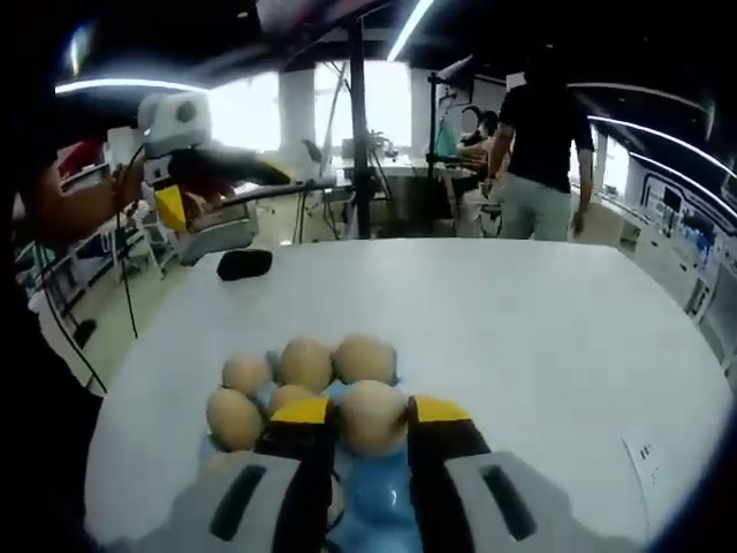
How far into the scene is pixel 324,312, counting from the camera? Answer in cm. Write numbers in words. Twenty-eight centimetres.
What's the length of the vector from pixel 339,475 to pixel 304,425? Answer in cm. Write numbers in words. Six centimetres.
I'm wondering how far pixel 263,255 is from pixel 341,177. Answer in cm. Write numbers in words. Twenty-six centimetres.
camera to pixel 339,475 distance pls
Answer in cm. Write numbers in words. Ten centimetres.
